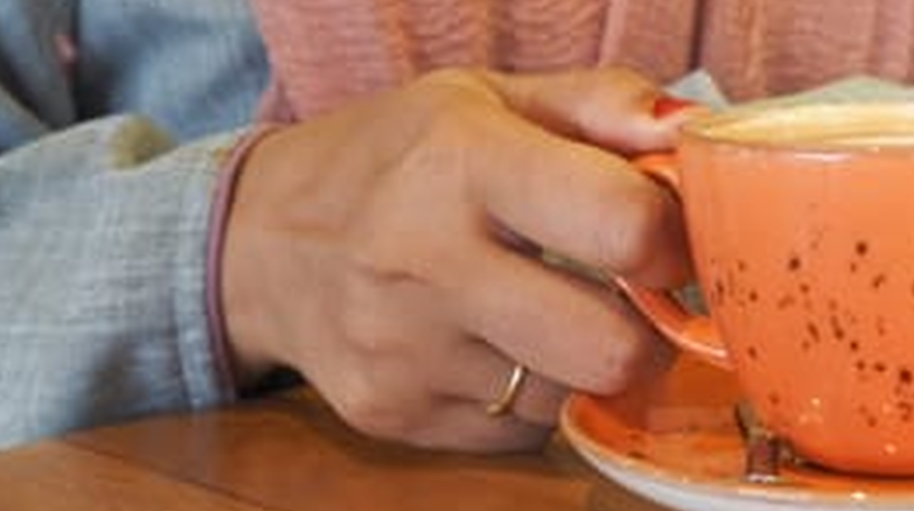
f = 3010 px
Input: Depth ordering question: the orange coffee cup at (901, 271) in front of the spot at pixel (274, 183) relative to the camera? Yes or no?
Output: Yes.
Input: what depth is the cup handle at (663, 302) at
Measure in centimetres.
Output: 70.9 centimetres.
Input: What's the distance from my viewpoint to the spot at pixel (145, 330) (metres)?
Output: 0.788 metres.
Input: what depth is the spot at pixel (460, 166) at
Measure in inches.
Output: 28.2 inches.
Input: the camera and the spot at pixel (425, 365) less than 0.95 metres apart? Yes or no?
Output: Yes.
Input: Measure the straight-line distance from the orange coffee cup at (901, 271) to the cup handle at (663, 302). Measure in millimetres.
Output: 91 millimetres.
